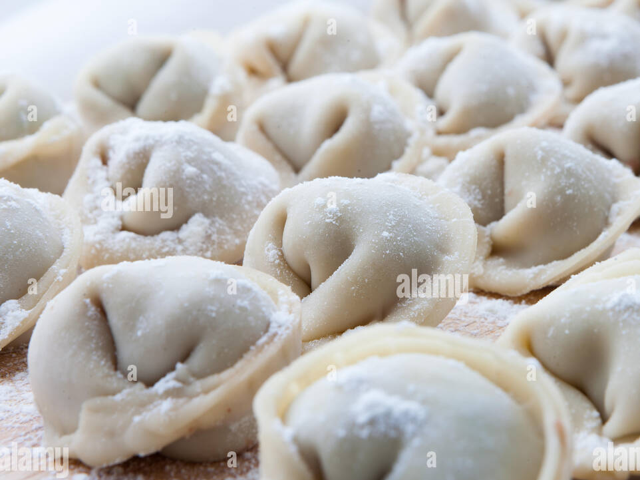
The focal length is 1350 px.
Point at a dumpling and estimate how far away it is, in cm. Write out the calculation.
Pixel: (414, 455)
Edge pixels: (259, 429), (567, 478)
Size in pixels = sqrt((567 - 259)^2 + (478 - 429)^2) = 312 px
Real size: about 4.3 cm
Depth = focal length * real size / size in pixels = 1350 * 4.3 / 312 = 18.6 cm
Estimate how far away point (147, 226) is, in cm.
27.1
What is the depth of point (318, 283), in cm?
24.5
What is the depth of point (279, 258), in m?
0.25
